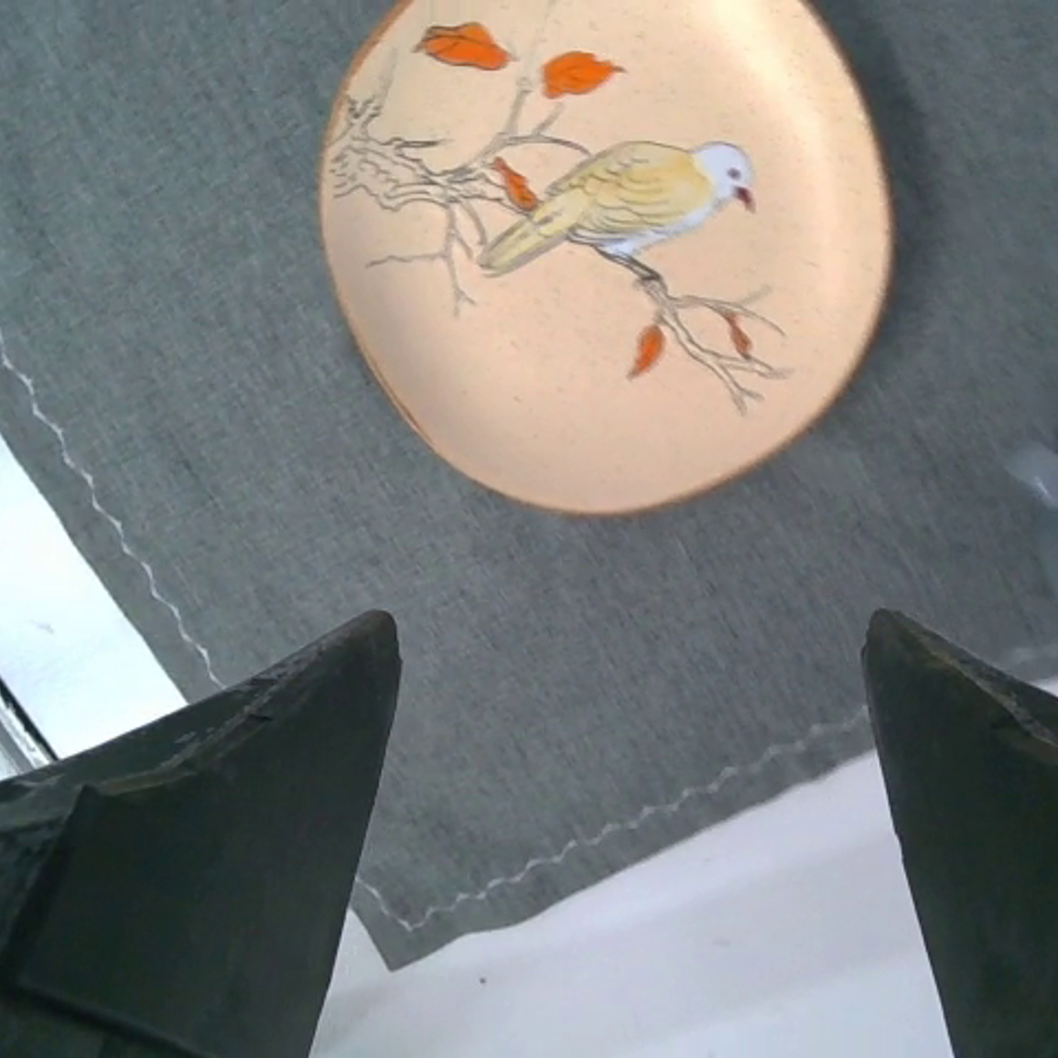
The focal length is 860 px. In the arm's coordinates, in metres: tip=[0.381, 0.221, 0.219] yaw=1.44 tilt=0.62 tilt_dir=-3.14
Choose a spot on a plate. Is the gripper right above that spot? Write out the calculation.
Plate: at (605, 219)
Spot straight below the gripper: (676, 436)
Offset right in the image ≈ -0.028 m
Offset up in the image ≈ 0.080 m
Image right, in the arm's axes = (cos(yaw), sin(yaw)) = (cos(1.44), sin(1.44)) = (0.130, 0.991)
Image up, in the arm's axes = (-sin(yaw), cos(yaw)) = (-0.991, 0.130)
Move = offset right × image right + offset up × image up = -0.028 × (0.130, 0.991) + 0.080 × (-0.991, 0.130) = (-0.083, -0.017) m
Target = tip + move = (0.381, 0.221) + (-0.083, -0.017) = (0.298, 0.204) m
Distance to move = √((-0.083)² + (-0.017)²) = 0.085 m
Lined up (within 0.02 m)? 0.085 ≥ 0.02, so no
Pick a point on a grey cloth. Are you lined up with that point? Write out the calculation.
Grey cloth: at (620, 682)
Spot straight below the gripper: (676, 436)
Offset right in the image ≈ -0.023 m
Offset up in the image ≈ -0.112 m
Image right, in the arm's axes = (cos(yaw), sin(yaw)) = (cos(1.44), sin(1.44)) = (0.130, 0.991)
Image up, in the arm's axes = (-sin(yaw), cos(yaw)) = (-0.991, 0.130)
Move = offset right × image right + offset up × image up = -0.023 × (0.130, 0.991) + (-0.112) × (-0.991, 0.130) = (0.108, -0.037) m
Target = tip + move = (0.381, 0.221) + (0.108, -0.037) = (0.489, 0.184) m
Distance to move = √(0.108² + (-0.037)²) = 0.114 m
Lined up (within 0.02 m)? 0.114 ≥ 0.02, so no
